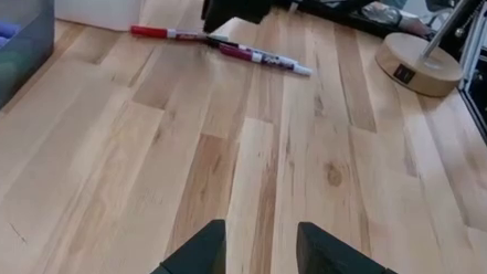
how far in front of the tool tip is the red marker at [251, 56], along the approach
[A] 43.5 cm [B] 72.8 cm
A
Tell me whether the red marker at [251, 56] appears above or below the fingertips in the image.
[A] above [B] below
A
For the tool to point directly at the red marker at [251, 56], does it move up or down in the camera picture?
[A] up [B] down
A
